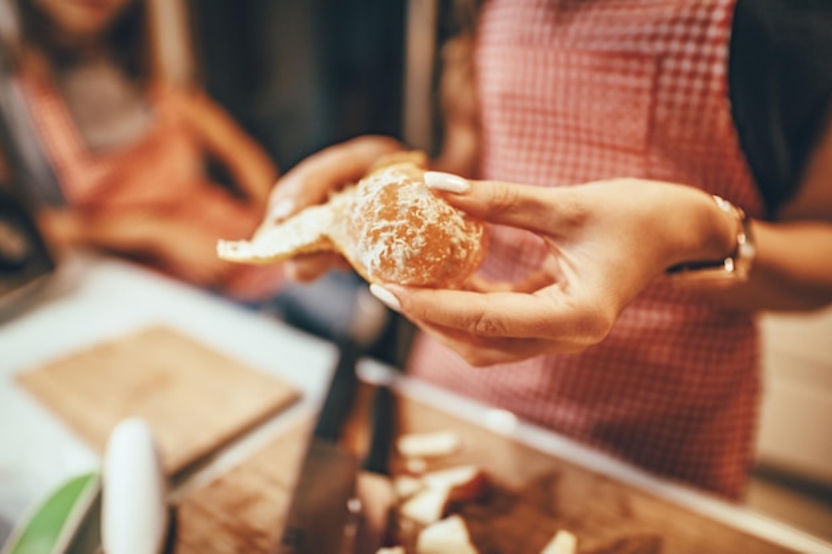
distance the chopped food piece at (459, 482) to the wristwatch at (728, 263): 0.192 metres.
